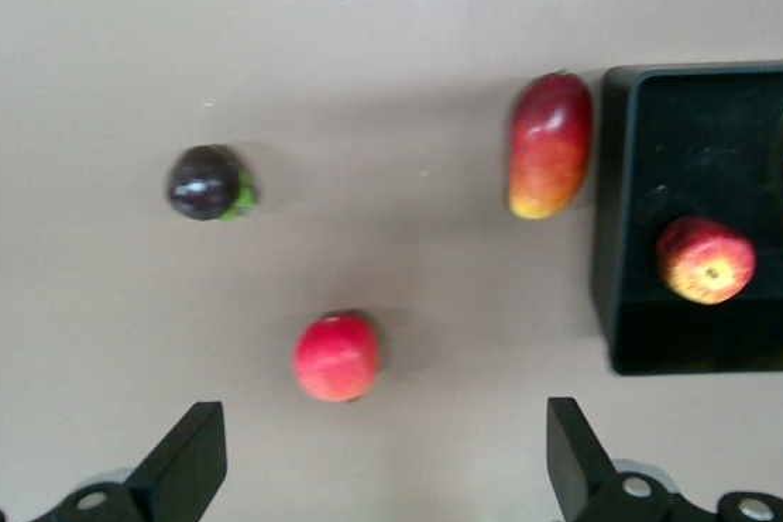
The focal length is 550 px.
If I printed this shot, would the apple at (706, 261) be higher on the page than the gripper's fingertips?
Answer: Yes.
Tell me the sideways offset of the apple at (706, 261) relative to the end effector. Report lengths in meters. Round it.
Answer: 0.23m right.
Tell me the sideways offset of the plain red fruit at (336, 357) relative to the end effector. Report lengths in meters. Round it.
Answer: 0.07m left.
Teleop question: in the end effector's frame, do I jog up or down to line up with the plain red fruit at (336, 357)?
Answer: Down.
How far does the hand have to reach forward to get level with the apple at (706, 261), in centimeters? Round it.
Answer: Roughly 27cm.
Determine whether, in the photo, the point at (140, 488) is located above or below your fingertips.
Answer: Below.
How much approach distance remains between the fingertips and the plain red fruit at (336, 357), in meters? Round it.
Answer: Roughly 0.31m.
